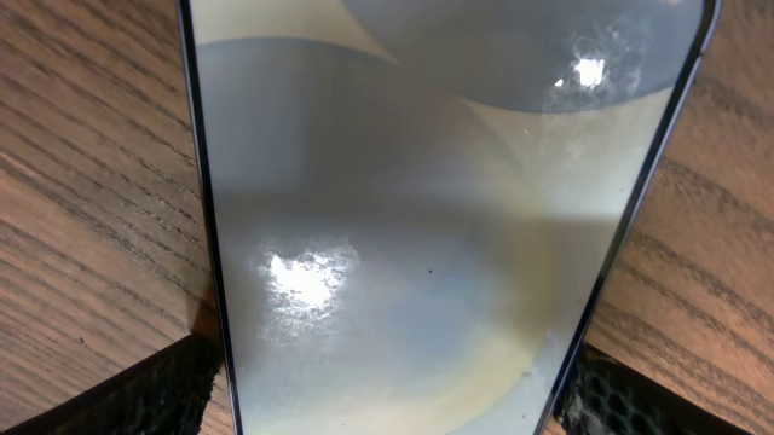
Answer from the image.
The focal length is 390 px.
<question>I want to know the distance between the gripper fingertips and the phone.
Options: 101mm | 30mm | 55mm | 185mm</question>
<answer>55mm</answer>
